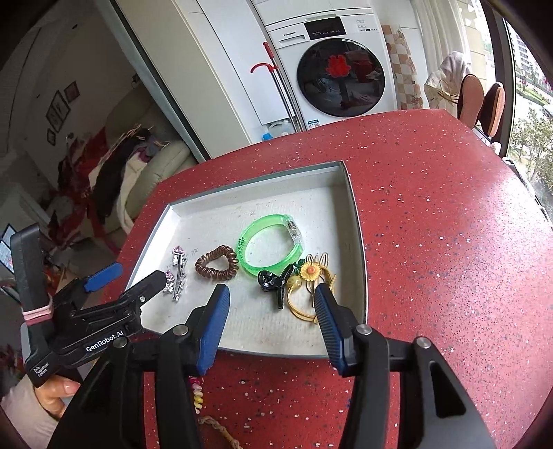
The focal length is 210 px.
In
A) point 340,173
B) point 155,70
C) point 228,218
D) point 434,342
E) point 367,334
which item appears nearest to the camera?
point 367,334

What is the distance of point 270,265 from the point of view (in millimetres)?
199

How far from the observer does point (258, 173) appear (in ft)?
1.15

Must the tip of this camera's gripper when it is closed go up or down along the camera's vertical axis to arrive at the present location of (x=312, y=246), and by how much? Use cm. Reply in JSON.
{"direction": "up", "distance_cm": 2.5}

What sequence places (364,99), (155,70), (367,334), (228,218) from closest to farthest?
(367,334)
(228,218)
(155,70)
(364,99)

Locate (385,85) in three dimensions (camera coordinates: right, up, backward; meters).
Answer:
(0.641, 0.837, -0.830)

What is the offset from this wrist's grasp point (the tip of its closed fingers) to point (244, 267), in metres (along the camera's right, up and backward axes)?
(-0.030, 0.002, -0.100)

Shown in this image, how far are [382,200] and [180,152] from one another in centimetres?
109.4

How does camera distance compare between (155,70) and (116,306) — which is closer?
(116,306)

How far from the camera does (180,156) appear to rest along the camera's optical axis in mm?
1019

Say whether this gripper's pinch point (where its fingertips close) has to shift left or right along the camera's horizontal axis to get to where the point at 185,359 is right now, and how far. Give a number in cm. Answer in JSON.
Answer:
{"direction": "left", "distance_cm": 3.2}

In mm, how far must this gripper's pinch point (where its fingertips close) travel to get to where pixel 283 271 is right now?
63

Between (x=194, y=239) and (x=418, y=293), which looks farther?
(x=194, y=239)

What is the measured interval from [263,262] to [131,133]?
4.267 feet

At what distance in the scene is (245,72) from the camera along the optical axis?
946mm

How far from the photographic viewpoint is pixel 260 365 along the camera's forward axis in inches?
6.35

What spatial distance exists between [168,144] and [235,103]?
471 mm

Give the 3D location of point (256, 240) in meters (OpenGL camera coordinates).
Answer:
(-0.016, -0.005, -0.250)

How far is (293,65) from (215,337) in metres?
1.23

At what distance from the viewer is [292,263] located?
0.20 metres

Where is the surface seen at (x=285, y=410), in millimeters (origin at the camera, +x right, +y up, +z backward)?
(12, -140, -128)

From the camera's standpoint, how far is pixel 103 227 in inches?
40.22

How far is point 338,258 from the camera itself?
195 millimetres

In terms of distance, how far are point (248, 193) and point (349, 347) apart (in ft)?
0.84

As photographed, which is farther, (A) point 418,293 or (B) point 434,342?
(A) point 418,293

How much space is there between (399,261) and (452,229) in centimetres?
7.6

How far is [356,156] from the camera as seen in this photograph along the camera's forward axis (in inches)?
11.29
